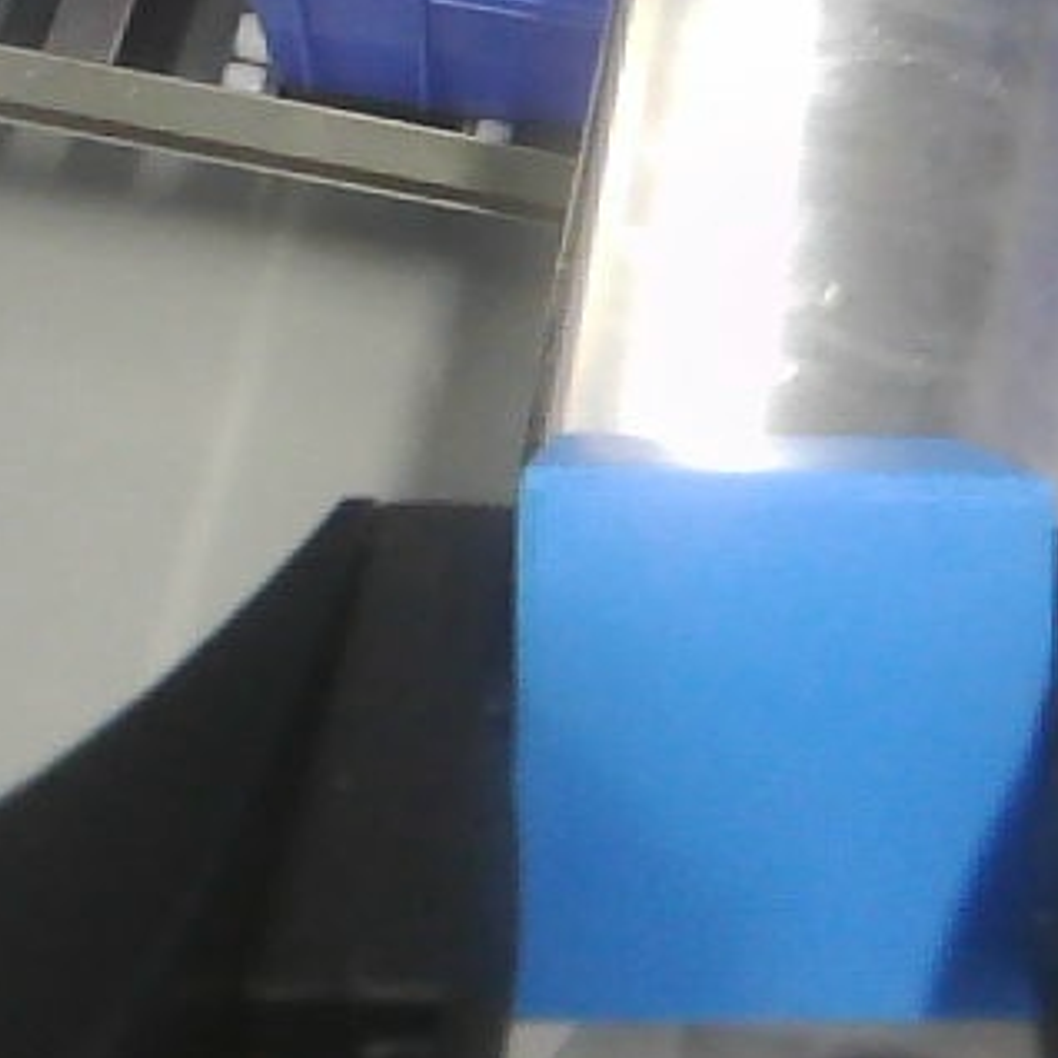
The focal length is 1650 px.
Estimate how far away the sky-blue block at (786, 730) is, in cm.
10.4
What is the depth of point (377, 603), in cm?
10.1
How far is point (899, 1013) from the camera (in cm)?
10.6
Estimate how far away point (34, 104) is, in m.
0.950
